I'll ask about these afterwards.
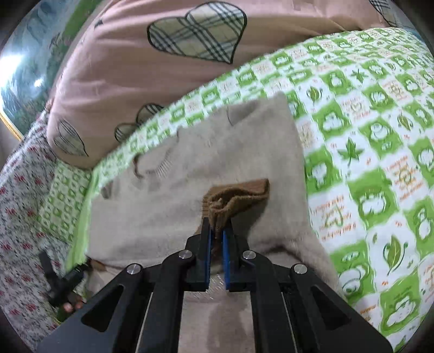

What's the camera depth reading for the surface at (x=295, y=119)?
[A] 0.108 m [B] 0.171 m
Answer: B
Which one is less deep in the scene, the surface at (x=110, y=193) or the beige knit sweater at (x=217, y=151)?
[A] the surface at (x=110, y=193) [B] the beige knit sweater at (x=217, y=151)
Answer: B
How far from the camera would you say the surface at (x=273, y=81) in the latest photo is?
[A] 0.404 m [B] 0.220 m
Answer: B
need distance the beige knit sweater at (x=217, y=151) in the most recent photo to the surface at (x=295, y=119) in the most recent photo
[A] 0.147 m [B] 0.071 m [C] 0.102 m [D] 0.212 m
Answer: C
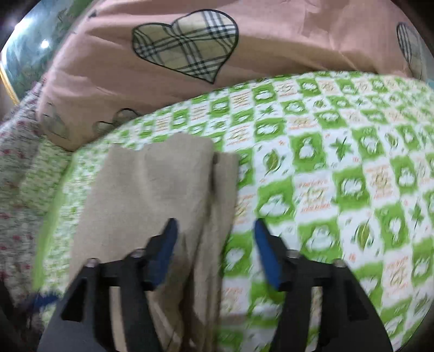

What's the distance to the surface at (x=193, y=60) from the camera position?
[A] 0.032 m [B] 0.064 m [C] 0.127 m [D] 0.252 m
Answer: D
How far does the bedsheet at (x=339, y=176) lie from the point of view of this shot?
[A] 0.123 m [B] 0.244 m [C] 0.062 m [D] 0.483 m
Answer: A
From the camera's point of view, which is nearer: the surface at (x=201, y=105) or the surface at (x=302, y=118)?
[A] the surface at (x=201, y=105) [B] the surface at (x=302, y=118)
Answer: B
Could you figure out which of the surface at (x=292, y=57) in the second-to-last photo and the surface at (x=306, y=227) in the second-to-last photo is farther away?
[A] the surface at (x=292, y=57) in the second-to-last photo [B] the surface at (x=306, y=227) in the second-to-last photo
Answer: A
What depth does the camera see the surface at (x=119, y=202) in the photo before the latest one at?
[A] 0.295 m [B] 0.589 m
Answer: A
